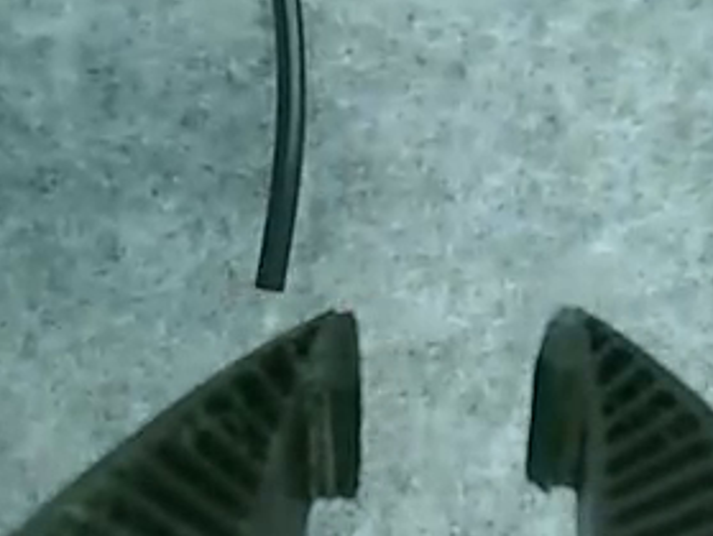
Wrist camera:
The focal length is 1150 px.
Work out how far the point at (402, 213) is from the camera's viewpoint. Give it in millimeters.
173
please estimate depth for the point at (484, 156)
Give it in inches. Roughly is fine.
7
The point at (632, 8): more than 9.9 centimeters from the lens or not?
yes
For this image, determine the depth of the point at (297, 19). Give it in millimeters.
165
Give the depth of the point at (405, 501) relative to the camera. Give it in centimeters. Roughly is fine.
18
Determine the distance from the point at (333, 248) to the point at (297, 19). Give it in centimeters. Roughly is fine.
4
